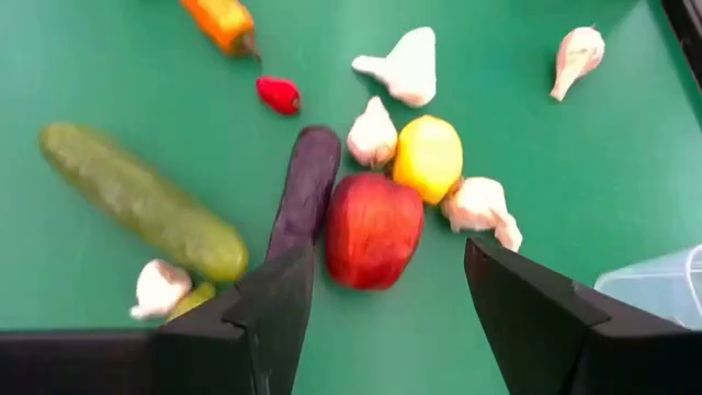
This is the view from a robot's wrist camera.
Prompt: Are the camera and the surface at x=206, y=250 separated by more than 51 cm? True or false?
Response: false

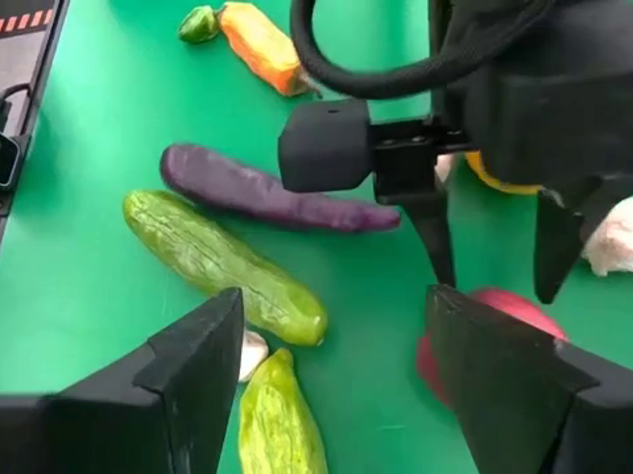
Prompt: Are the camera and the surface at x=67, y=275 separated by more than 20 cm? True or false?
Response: true

